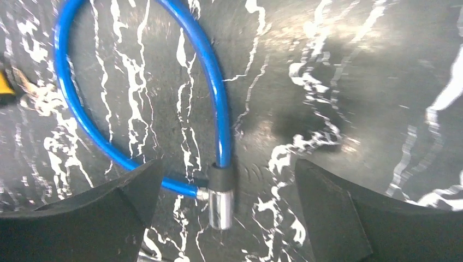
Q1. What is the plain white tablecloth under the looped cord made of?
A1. There is no plain white tablecloth; the surface is dark with white marble-like veins.

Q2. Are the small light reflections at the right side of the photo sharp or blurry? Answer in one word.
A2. Blurry

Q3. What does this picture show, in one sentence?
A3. A looped blue cable or tube with a black and silver end piece lies on a dark, white-veined marble-like surface, with two dark gripper fingers at the bottom of the view.

